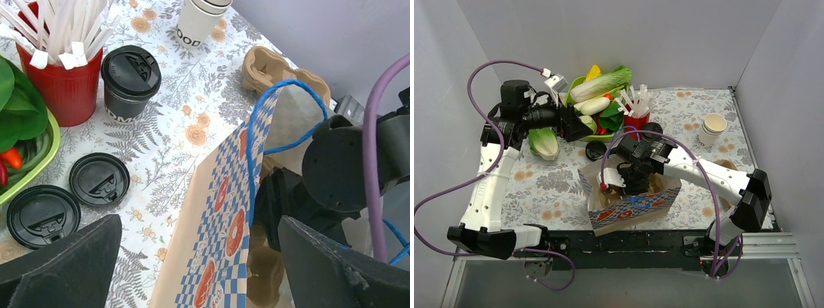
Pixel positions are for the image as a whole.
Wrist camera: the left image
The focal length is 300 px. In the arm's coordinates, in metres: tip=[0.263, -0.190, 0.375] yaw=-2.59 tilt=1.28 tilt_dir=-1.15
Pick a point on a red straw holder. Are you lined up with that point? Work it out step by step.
Red straw holder: at (63, 84)
Where the gripper would land if lowered straight down: (112, 276)
Error right in the image ≈ -0.104 m
Error up in the image ≈ 0.230 m
Image right, in the arm's axes = (cos(yaw), sin(yaw)) = (cos(-2.59), sin(-2.59)) = (-0.852, -0.524)
Image up, in the arm's axes = (-sin(yaw), cos(yaw)) = (0.524, -0.852)
Move = error right × image right + error up × image up = -0.104 × (-0.852, -0.524) + 0.230 × (0.524, -0.852) = (0.209, -0.141) m
New position = tip + move = (0.263, -0.190) + (0.209, -0.141) = (0.472, -0.331) m
Length of the move = √(0.209² + (-0.141)²) = 0.252 m
Lined up (within 0.02 m)? 0.252 ≥ 0.02, so no
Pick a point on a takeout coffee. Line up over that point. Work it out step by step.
Takeout coffee: at (131, 80)
Where the gripper would land if lowered straight down: (112, 276)
Error right in the image ≈ -0.017 m (as if seen from straight overhead; perspective puts the point's pixel right of the landing spot)
Error up in the image ≈ 0.266 m
Image right, in the arm's axes = (cos(yaw), sin(yaw)) = (cos(-2.59), sin(-2.59)) = (-0.852, -0.524)
Image up, in the arm's axes = (-sin(yaw), cos(yaw)) = (0.524, -0.852)
Move = error right × image right + error up × image up = -0.017 × (-0.852, -0.524) + 0.266 × (0.524, -0.852) = (0.154, -0.218) m
New position = tip + move = (0.263, -0.190) + (0.154, -0.218) = (0.417, -0.408) m
Length of the move = √(0.154² + (-0.218)²) = 0.267 m
Lined up to begin with (within 0.02 m)? 0.267 ≥ 0.02, so no
